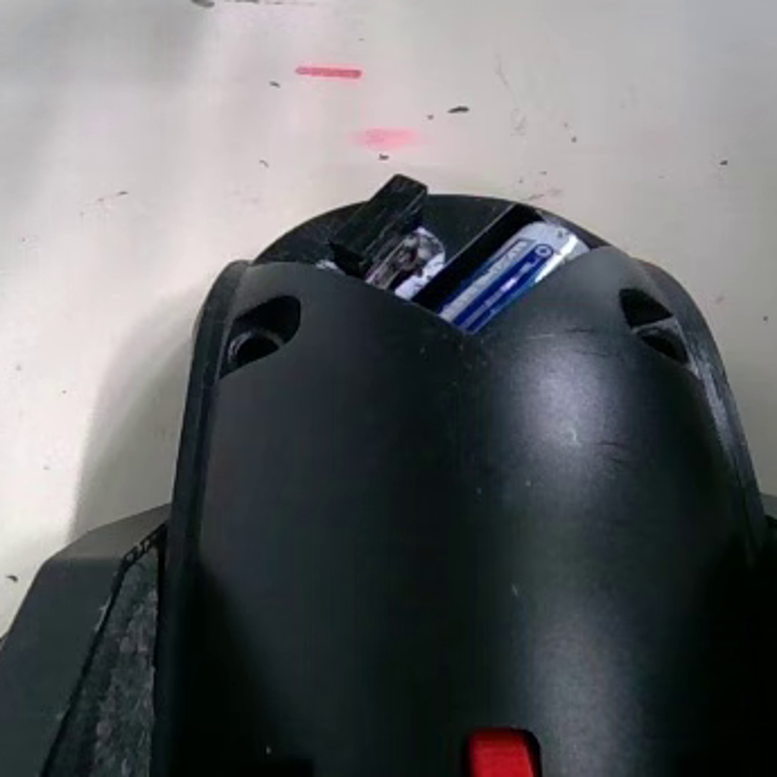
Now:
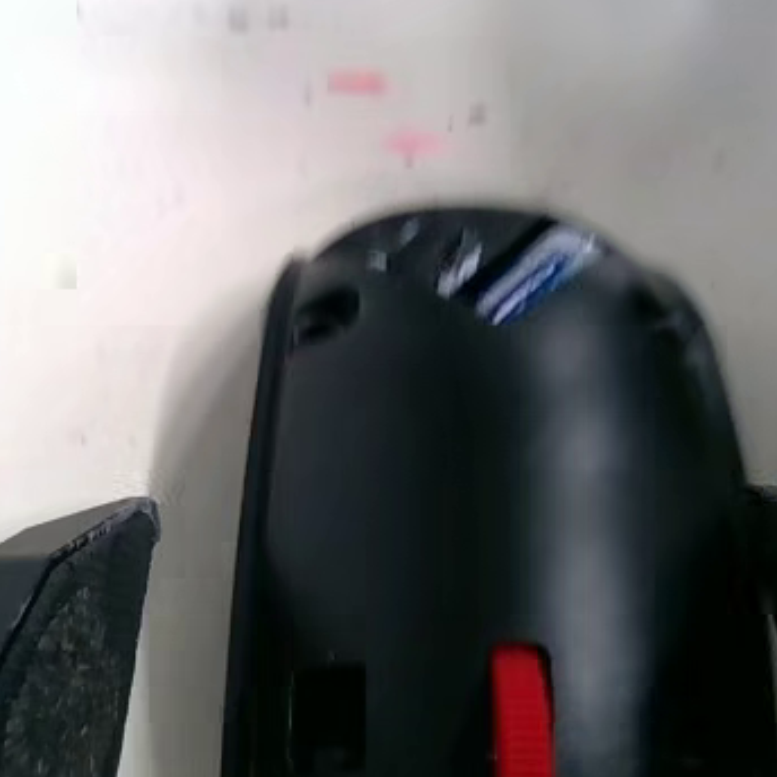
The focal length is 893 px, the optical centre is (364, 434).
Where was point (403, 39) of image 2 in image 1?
[377, 23]
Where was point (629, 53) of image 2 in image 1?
[623, 43]
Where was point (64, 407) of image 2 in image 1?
out of view
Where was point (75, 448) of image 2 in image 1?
out of view
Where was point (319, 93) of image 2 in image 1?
[283, 80]
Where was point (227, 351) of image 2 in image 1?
[166, 364]
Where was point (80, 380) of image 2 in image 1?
out of view
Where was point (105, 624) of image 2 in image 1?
on the gripper
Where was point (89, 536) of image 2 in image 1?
on the gripper
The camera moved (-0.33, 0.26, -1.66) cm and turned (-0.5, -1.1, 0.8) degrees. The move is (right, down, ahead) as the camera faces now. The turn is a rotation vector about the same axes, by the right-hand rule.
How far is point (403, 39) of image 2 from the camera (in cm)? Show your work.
Same point in image 1: (377, 23)
Lens distortion: small
With the camera's turn undone = (377, 23) rotated by (0.5, 1.1, -0.8) degrees = (388, 13)
Shift in y = 13 - 39 = -26 px
Pixels from centre = 13 - 434 = -421 px
Depth = (focal length · move down - pixels from centre · move ahead) / shift = (893 · 0.26 - (-421) · (-1.66)) / (-26) = (232.18 - 698.86) / (-26) = -466.68 / (-26) = 17.9 cm
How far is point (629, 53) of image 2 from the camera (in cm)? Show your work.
Same point in image 1: (623, 43)
Lens distortion: small
With the camera's turn undone = (623, 43) rotated by (0.5, 1.1, -0.8) degrees = (637, 28)
Shift in y = 28 - 53 = -25 px
Pixels from centre = 28 - 434 = -406 px
Depth = (focal length · move down - pixels from centre · move ahead) / shift = (893 · 0.26 - (-406) · (-1.66)) / (-25) = (232.18 - 673.96) / (-25) = -441.78 / (-25) = 17.7 cm
